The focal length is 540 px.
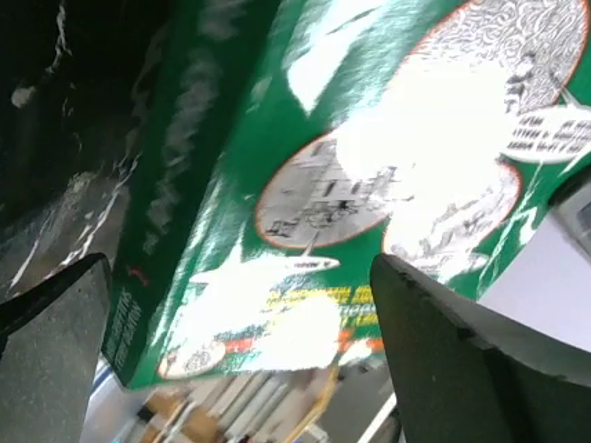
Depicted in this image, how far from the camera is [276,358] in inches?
6.64

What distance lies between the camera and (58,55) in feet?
0.39

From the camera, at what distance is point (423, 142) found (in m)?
0.13

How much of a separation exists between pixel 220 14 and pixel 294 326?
0.316ft

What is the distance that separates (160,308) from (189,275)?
1.2cm

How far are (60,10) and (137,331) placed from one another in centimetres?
7.8

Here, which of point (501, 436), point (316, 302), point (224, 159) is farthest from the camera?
point (316, 302)

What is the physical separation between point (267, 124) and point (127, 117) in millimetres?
86

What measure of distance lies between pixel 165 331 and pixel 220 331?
17mm

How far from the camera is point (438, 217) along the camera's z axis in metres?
0.16

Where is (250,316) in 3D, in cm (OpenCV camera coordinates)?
(-1.2, 2.6, 14.7)

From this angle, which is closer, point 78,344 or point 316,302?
point 78,344

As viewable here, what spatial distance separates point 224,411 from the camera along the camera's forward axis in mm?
869

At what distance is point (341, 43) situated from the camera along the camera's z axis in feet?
0.33

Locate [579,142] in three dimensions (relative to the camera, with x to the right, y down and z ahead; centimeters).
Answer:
(8.5, -2.4, 16.7)

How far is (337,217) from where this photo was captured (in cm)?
13.6

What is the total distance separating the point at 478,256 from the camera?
0.19 meters

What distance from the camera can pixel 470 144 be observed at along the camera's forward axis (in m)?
0.14

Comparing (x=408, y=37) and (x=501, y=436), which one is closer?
(x=501, y=436)

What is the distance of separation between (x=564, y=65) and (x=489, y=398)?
0.303 ft

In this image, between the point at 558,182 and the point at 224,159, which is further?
the point at 558,182

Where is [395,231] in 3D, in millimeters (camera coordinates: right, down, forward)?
(28, 3, 153)

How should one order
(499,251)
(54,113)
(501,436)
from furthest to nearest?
(499,251) > (54,113) > (501,436)
